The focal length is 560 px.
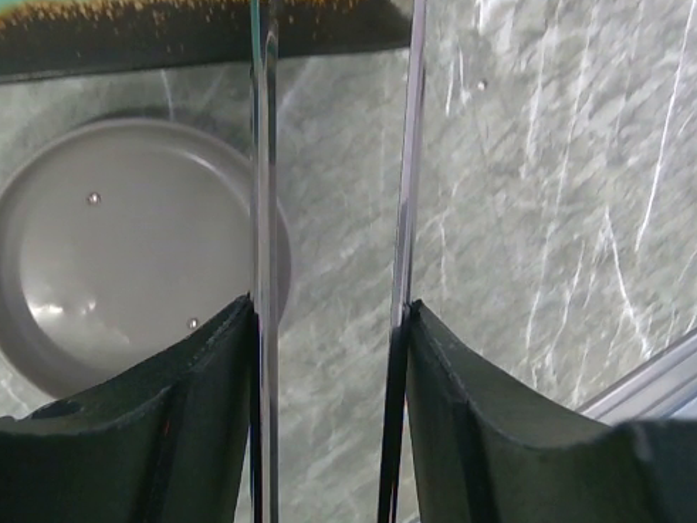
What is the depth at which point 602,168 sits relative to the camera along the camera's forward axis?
0.32 meters

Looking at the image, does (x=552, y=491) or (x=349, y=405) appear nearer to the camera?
(x=552, y=491)

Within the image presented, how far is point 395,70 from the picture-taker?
9.77 inches

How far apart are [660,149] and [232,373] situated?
32.3 centimetres

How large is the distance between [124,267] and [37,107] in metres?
0.07

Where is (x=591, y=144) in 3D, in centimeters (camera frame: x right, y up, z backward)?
(13.8, 6.7, -31.2)

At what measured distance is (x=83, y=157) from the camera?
0.20m

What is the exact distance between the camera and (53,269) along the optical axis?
211 mm

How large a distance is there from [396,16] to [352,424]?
0.22 metres

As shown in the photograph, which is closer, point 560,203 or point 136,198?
point 136,198

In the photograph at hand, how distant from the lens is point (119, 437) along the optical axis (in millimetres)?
63

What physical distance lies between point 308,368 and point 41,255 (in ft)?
0.46

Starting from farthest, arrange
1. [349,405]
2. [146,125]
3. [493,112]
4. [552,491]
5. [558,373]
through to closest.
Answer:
[558,373]
[349,405]
[493,112]
[146,125]
[552,491]

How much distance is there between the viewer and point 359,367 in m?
0.31

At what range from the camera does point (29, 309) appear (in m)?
0.21

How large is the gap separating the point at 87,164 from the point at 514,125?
8.01 inches

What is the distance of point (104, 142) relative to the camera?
0.21m

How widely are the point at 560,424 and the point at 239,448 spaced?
0.08 meters

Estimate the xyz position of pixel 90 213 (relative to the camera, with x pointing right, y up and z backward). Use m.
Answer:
(-0.100, 0.018, -0.214)

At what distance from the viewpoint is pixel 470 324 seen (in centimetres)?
32.8

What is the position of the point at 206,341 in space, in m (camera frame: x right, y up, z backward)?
(-0.028, -0.016, -0.110)

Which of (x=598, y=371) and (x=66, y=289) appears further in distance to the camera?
(x=598, y=371)

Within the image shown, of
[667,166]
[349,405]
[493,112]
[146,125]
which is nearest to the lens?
[146,125]
